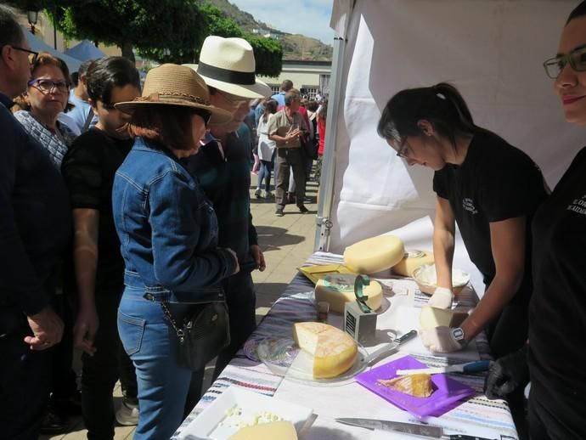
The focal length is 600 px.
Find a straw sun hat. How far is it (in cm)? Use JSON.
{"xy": [176, 92], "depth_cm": 166.6}
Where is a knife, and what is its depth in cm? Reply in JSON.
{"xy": [449, 369], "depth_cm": 164.9}
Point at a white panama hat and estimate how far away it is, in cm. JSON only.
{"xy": [230, 67], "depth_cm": 216.0}
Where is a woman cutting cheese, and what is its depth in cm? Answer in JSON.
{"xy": [475, 205], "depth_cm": 183.2}
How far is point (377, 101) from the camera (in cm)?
270.0
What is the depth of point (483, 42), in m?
2.55
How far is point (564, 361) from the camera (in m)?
1.37
